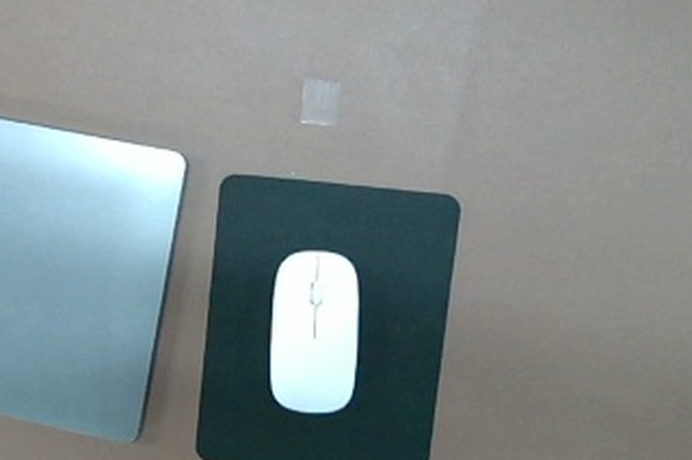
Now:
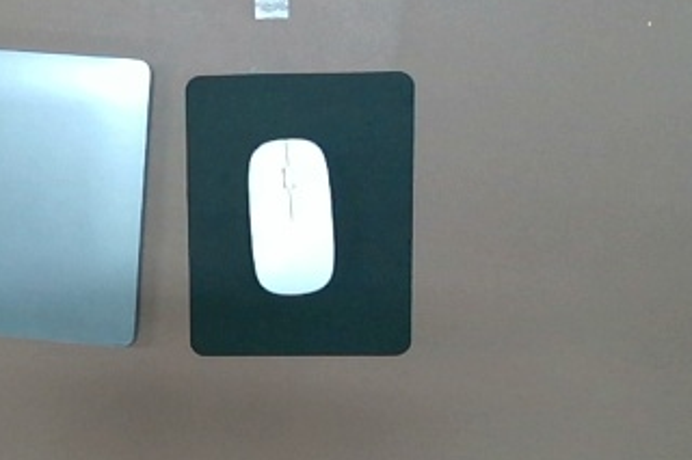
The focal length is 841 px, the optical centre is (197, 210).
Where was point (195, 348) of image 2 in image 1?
[200, 453]
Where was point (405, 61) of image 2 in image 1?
[453, 184]
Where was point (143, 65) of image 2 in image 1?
[179, 158]
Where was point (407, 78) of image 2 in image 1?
[454, 202]
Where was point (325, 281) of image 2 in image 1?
[342, 404]
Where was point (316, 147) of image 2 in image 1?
[349, 264]
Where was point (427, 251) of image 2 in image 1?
[454, 385]
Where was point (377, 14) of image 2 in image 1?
[429, 132]
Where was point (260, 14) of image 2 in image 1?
[307, 118]
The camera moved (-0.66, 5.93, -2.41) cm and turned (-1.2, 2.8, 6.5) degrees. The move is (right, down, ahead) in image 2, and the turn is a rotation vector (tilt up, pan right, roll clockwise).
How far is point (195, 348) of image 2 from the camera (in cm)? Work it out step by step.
Match in image 1: (200, 453)
Lens distortion: small
Without the rotation = (200, 453) rotated by (1.2, -2.8, -6.5) degrees = (185, 435)
Shift in y = 435 - 348 = 87 px
Pixels from centre = 435 - 210 = 225 px
Depth = (focal length × move down - pixels from centre × move ahead) / shift = (841 × 5.93 - 225 × (-2.41)) / 87 = (4987.13 - (-542.25)) / 87 = 5529.38 / 87 = 63.6 cm
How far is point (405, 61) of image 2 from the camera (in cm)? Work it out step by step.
Match in image 1: (453, 184)
Lens distortion: small
Without the rotation = (453, 184) rotated by (1.2, -2.8, -6.5) degrees = (404, 141)
Shift in y = 141 - 61 = 80 px
Pixels from centre = 141 - 210 = -69 px
Depth = (focal length × move down - pixels from centre × move ahead) / shift = (841 × 5.93 - (-69) × (-2.41)) / 80 = (4987.13 - 166.29) / 80 = 4820.84 / 80 = 60.3 cm
